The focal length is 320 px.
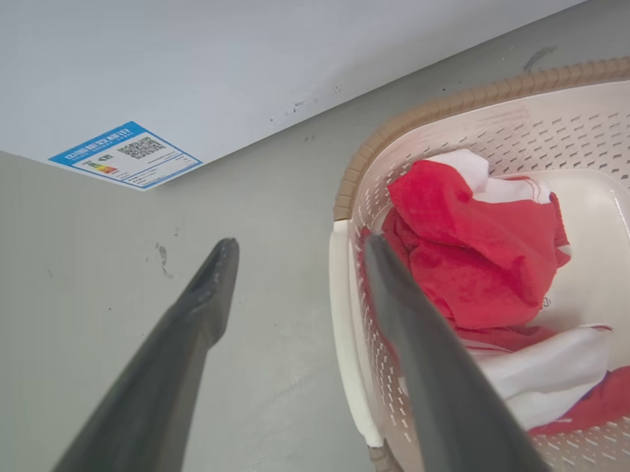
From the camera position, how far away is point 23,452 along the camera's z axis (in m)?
0.409

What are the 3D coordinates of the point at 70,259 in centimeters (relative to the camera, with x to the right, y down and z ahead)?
(-32.4, 3.1, 41.5)

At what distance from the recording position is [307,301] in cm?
36.0

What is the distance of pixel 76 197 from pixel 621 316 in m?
0.637

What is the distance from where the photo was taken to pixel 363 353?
0.187m

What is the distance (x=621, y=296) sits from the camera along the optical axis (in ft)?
0.990

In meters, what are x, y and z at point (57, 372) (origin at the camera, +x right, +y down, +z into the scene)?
(-0.338, 0.179, 0.409)

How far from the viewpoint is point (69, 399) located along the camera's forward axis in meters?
0.403

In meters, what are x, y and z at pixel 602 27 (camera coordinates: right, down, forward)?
(0.304, -0.220, 0.319)

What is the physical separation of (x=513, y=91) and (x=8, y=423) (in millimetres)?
683

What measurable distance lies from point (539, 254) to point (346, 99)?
8.55 inches

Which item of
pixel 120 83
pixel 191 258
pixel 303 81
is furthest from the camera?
pixel 191 258

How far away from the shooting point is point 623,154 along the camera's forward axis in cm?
26.1

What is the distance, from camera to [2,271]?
17.07 inches

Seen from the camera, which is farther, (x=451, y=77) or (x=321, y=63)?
(x=451, y=77)

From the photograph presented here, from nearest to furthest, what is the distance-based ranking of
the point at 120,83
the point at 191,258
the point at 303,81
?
the point at 120,83
the point at 303,81
the point at 191,258

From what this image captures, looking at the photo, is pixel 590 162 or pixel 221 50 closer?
pixel 221 50

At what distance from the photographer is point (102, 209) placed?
0.410 metres

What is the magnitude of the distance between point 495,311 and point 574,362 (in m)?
0.069

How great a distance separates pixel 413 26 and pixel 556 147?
0.499 ft

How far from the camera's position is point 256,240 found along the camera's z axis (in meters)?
0.374

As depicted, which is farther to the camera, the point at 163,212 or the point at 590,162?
the point at 163,212

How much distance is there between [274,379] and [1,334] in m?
0.399
